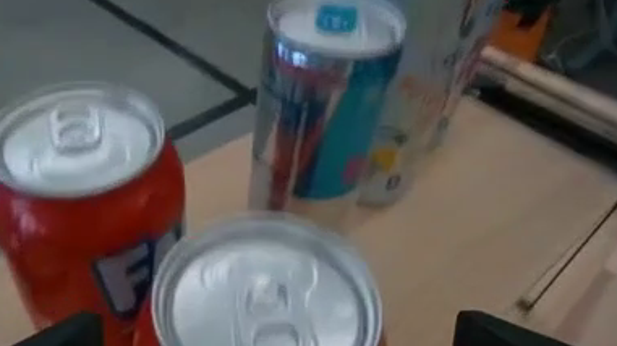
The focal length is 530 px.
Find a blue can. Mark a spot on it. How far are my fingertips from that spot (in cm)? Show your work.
Where the fingertips would meet: pixel (288, 339), depth ≈ 11.0 cm
Blue can: pixel (336, 33), depth ≈ 19.1 cm
Ahead = object depth - fingertip depth = 19.1 - 11.0 = 8.1 cm
Right of the fingertips ≈ 2.5 cm
Down from the fingertips ≈ -9.7 cm
Distance = √(ahead² + right² + down²) = √(8.1² + 2.5² + (-9.7)²) = 12.9 cm
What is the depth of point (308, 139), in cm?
20.8
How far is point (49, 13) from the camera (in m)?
2.494
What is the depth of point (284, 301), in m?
0.128
